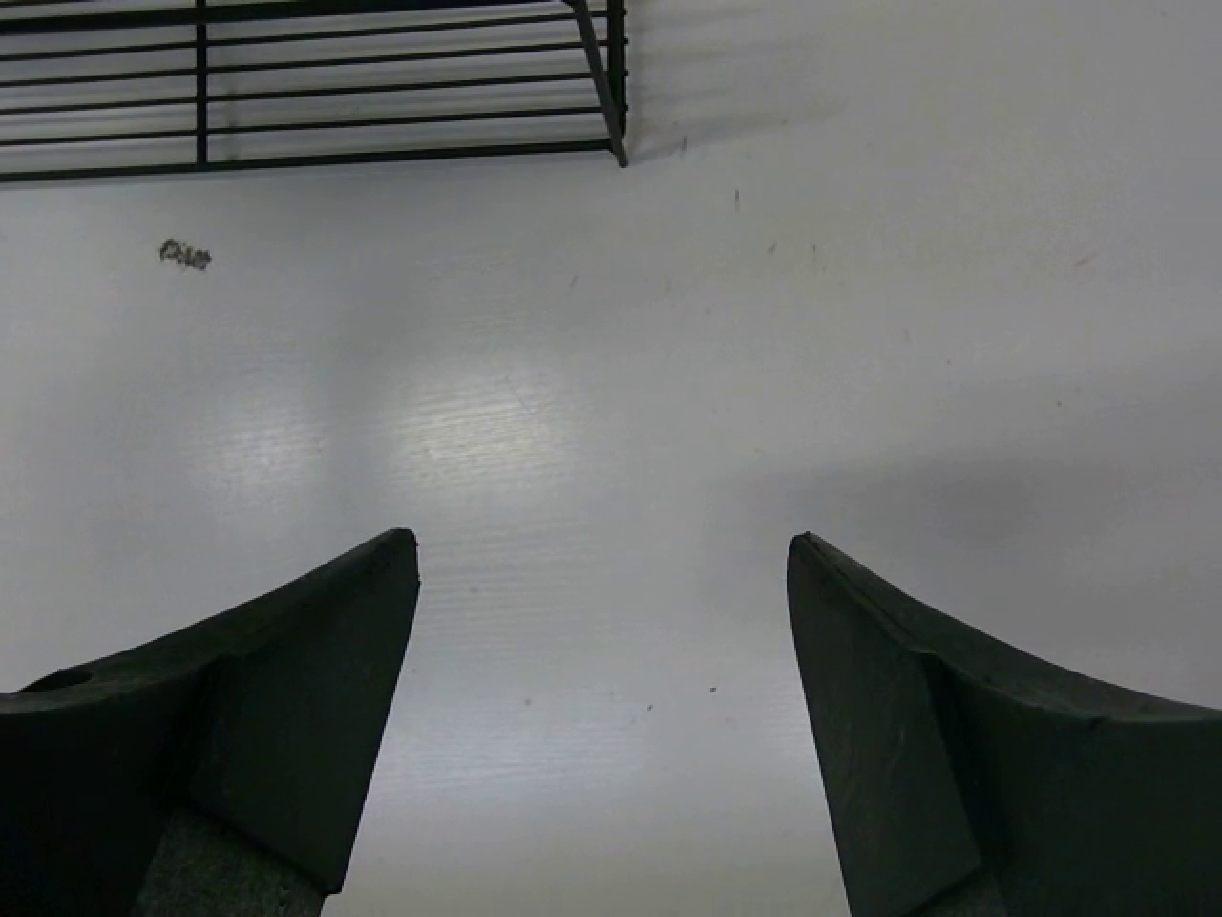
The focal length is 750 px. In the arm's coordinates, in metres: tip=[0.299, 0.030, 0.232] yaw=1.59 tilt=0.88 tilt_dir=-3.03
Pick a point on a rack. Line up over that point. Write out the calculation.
Rack: at (117, 86)
Going straight down, the gripper lands at: (671, 493)
Error right in the picture ≈ -0.287 m
Error up in the picture ≈ 0.211 m
Picture right, in the arm's axes = (cos(yaw), sin(yaw)) = (cos(1.59), sin(1.59)) = (-0.019, 1.000)
Picture up, in the arm's axes = (-sin(yaw), cos(yaw)) = (-1.000, -0.019)
Move = error right × picture right + error up × picture up = -0.287 × (-0.019, 1.000) + 0.211 × (-1.000, -0.019) = (-0.206, -0.291) m
Target = tip + move = (0.299, 0.030) + (-0.206, -0.291) = (0.093, -0.261) m
Length of the move = √((-0.206)² + (-0.291)²) = 0.357 m
Lined up before the move (within 0.02 m)? 0.357 ≥ 0.02, so no
